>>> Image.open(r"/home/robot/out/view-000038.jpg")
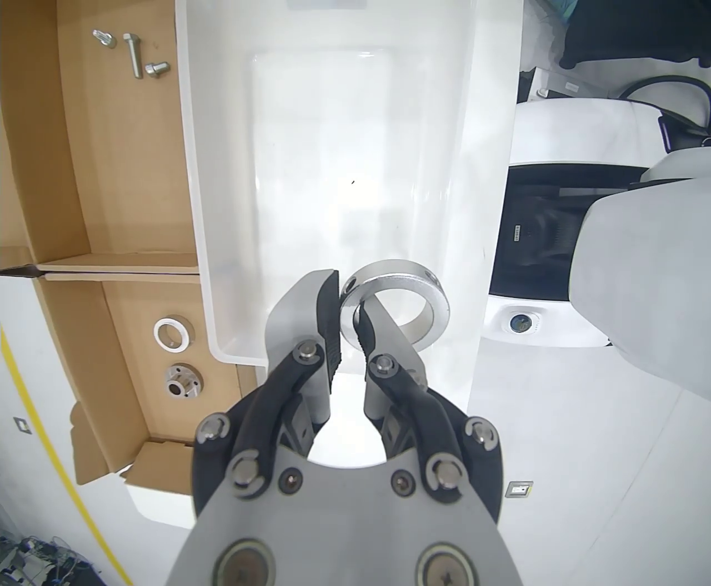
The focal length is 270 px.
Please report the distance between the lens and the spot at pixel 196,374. Looks like 36.3 cm.
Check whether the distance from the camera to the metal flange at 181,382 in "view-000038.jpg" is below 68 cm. Yes
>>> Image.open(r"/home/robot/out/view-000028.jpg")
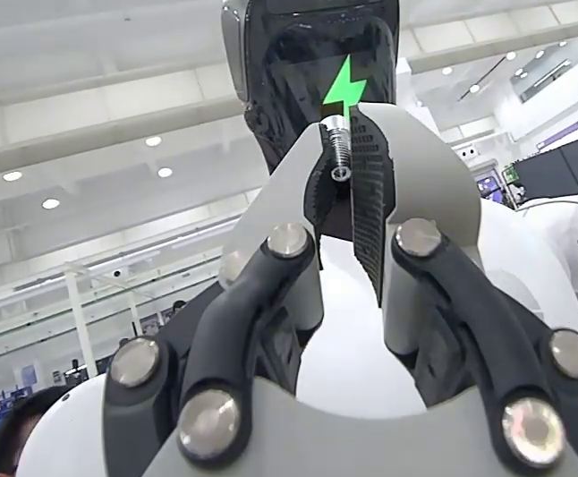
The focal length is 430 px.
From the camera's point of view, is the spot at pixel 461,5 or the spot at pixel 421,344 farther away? That's the spot at pixel 461,5.
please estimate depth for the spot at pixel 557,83 Close to 529.2 cm.
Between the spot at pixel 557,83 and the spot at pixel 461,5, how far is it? About 191.9 cm.
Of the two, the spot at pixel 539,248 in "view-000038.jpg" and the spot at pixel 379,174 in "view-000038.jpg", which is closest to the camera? I'd say the spot at pixel 379,174 in "view-000038.jpg".
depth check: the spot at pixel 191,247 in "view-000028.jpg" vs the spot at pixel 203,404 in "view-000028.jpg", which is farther I'd go with the spot at pixel 191,247 in "view-000028.jpg".
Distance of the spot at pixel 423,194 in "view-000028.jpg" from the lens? Around 9.4 cm.
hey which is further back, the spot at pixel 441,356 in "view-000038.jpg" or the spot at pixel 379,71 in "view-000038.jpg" It would be the spot at pixel 441,356 in "view-000038.jpg".
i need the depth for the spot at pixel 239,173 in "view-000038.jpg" 27.7 cm or so.
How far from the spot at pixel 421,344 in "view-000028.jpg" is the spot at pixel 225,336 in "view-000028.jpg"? I'd say 3.9 cm.
